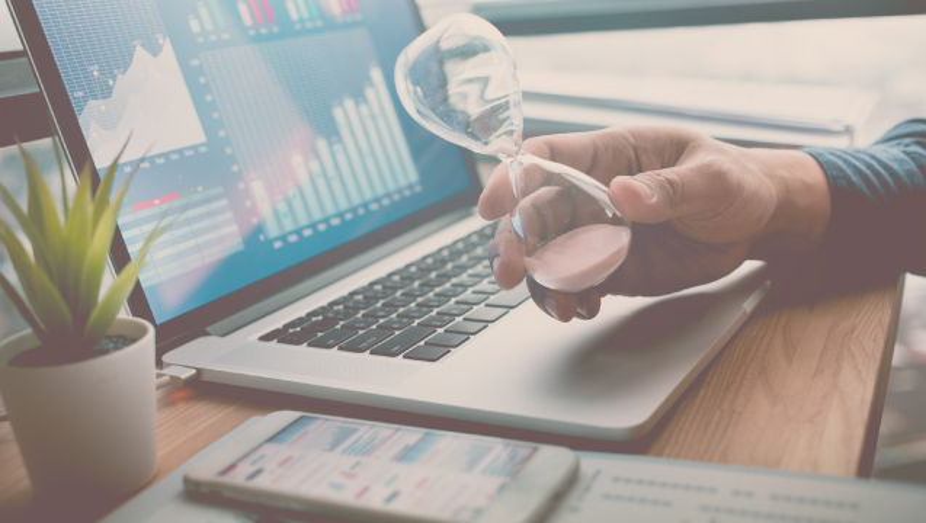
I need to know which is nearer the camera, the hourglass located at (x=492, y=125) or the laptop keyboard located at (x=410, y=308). The hourglass
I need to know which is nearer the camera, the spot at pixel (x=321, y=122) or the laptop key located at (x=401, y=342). The laptop key located at (x=401, y=342)
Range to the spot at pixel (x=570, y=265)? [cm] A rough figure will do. Approx. 45 cm
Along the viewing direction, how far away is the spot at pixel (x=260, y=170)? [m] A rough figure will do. Approx. 0.57 m
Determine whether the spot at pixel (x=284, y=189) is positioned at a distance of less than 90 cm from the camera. Yep
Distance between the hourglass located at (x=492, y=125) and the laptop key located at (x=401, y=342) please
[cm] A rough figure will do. Approx. 12 cm
